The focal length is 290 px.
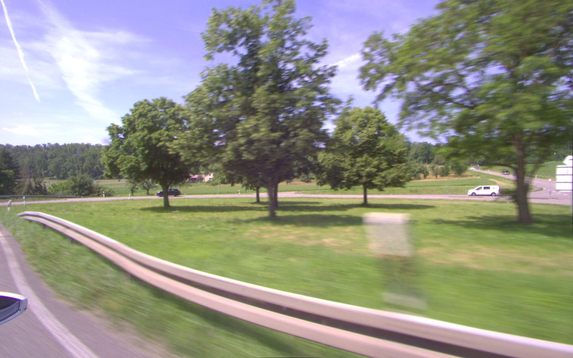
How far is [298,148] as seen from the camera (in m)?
14.3

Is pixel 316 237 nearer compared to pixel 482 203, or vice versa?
pixel 316 237

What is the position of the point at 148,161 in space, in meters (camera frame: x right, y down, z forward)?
(-11.82, -1.89, 25.00)

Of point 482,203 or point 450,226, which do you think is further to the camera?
point 482,203

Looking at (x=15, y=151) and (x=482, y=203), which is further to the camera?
(x=15, y=151)

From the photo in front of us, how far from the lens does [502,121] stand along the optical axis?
1113 centimetres

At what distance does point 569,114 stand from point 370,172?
19.9 metres

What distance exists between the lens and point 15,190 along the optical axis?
56.0 m

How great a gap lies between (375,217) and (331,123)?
9.77 meters

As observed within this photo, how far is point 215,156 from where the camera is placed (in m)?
17.4

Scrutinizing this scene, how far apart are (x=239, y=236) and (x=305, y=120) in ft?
21.6

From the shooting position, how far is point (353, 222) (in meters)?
17.5

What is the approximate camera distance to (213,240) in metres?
9.11

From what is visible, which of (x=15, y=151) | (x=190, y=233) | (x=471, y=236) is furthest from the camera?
(x=15, y=151)

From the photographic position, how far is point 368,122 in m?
33.9

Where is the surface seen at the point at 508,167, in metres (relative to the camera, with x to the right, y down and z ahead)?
(13.02, -0.97, 17.17)

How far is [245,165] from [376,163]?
1760 cm

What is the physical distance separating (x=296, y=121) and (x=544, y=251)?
34.9 feet

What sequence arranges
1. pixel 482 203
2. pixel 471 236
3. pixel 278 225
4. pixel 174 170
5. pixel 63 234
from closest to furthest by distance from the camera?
1. pixel 63 234
2. pixel 471 236
3. pixel 278 225
4. pixel 174 170
5. pixel 482 203

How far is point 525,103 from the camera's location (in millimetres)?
10975

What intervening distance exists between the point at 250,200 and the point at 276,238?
38163 millimetres

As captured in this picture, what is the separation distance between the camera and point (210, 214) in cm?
2386

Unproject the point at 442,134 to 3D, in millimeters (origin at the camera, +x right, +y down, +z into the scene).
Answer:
(11232, -3478, 21109)
